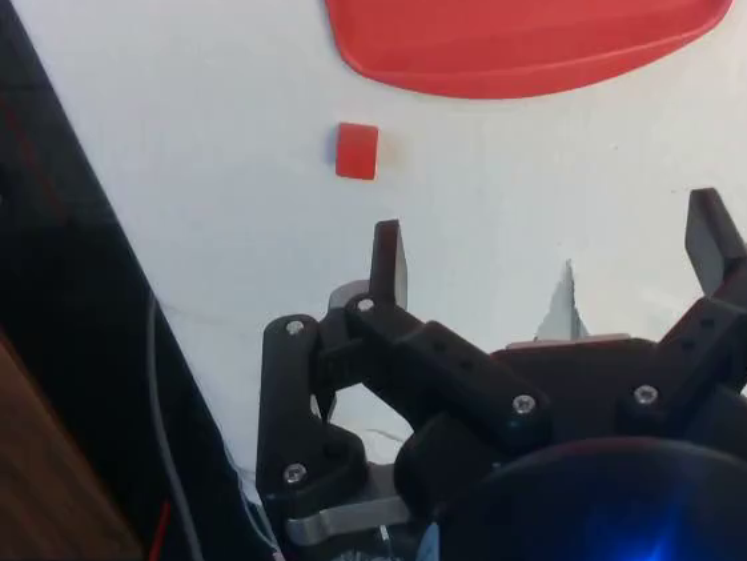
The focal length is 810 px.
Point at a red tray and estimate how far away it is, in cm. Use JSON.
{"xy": [525, 39], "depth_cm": 54.5}
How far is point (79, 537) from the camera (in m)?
1.17
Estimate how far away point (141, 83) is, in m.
0.59
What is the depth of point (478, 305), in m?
0.74
